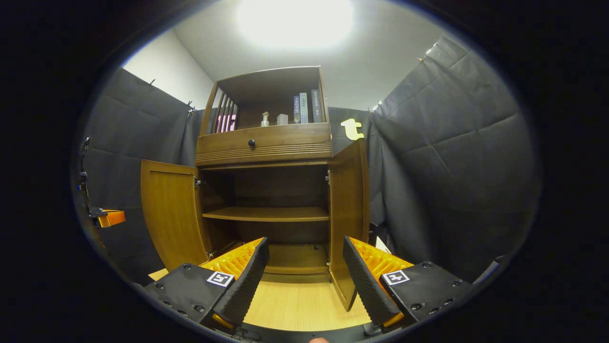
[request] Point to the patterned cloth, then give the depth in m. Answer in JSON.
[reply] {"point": null, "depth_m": null}
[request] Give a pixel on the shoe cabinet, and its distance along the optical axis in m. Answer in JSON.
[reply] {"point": [266, 147], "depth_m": 0.532}
